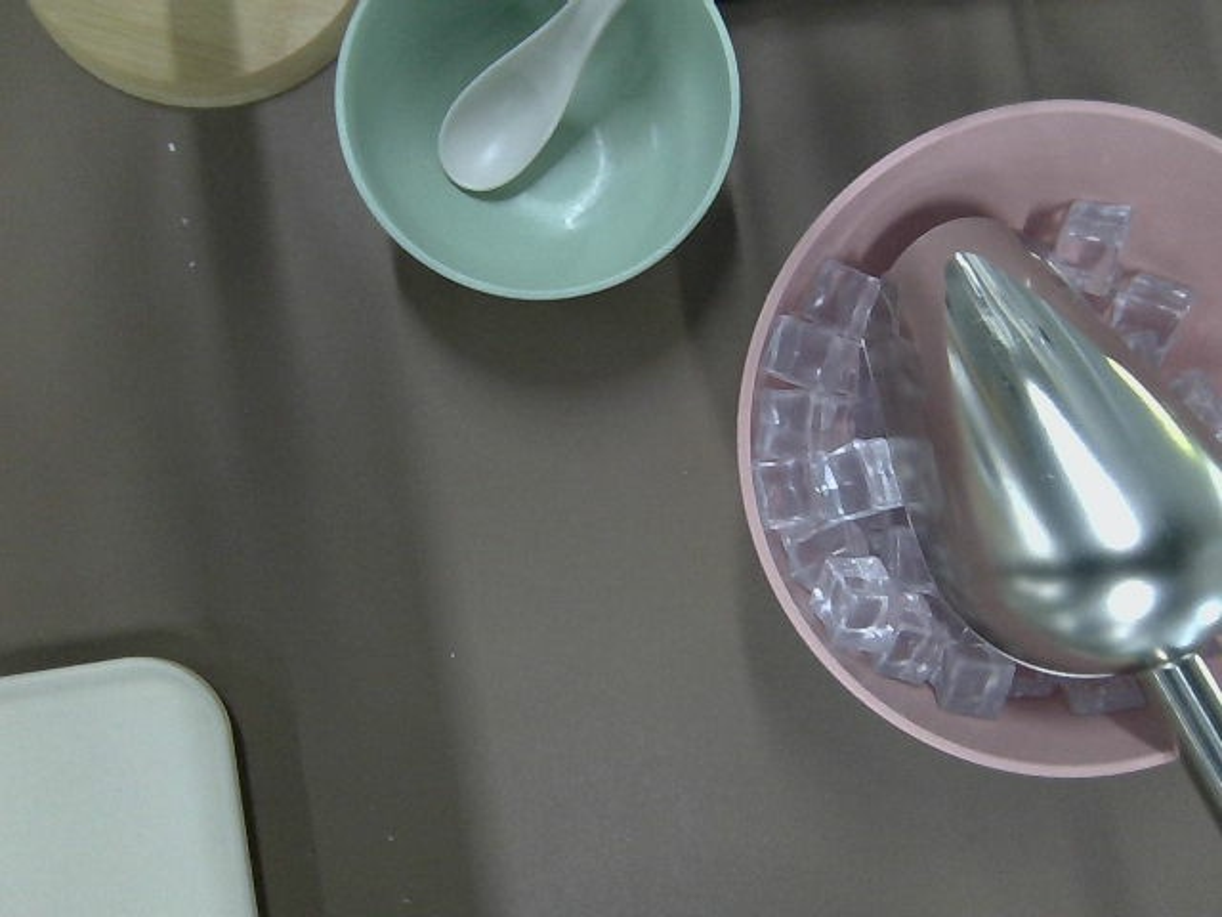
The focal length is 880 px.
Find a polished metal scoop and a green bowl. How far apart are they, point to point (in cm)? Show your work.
Polished metal scoop: pixel (1062, 486), depth ≈ 26.2 cm
Green bowl: pixel (631, 172), depth ≈ 34.0 cm
Gap in the image plane ≈ 17.3 cm
Depth gap = 34.0 − 26.2 = 7.8 cm
Total distance = √(gap in the image plane² + depth gap²) = √(17.3² + 7.8²) = 19.0 cm
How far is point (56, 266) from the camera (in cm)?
34.4
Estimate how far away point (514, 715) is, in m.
0.347
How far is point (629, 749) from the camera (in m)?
0.348
